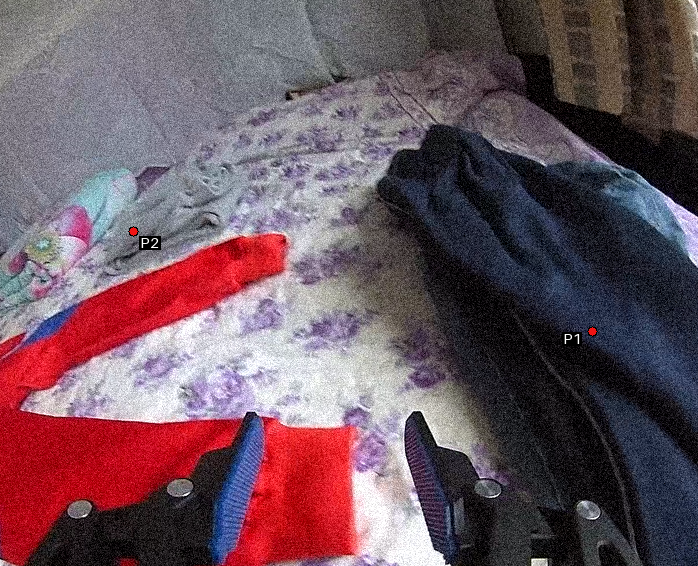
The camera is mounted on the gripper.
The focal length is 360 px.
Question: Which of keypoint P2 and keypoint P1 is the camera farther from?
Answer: Keypoint P2

